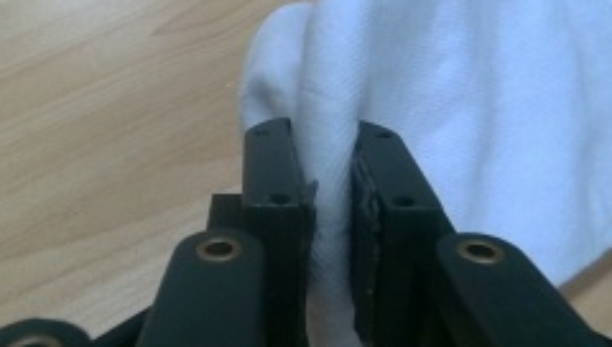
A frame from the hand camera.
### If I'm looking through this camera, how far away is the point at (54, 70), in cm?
The depth is 20.2 centimeters.

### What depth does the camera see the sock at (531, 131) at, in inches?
It's about 6.3 inches away.

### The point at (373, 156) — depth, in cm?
It's roughly 9.8 centimeters from the lens.

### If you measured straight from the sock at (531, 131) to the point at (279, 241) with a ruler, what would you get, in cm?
About 10.5 centimeters apart.

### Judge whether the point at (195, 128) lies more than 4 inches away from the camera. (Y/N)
Y

